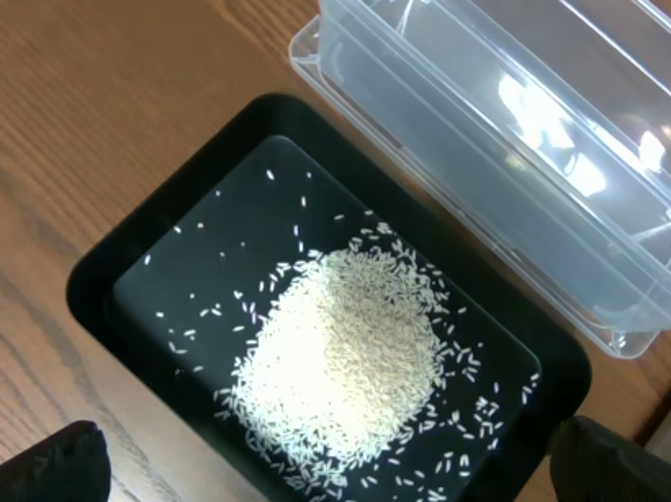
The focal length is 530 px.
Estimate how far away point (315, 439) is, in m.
0.33
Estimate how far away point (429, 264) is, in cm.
36.0
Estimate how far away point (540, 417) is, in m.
0.34
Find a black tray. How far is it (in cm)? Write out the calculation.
Location: (211, 260)
Edges: (164, 185), (511, 501)
Apparent size = √((511 - 164)² + (501 - 185)²) = 469 px
Actual size ≈ 28.6 cm
Distance = focal length × actual size / apparent size = 530 × 28.6 / 469 = 32.3 cm
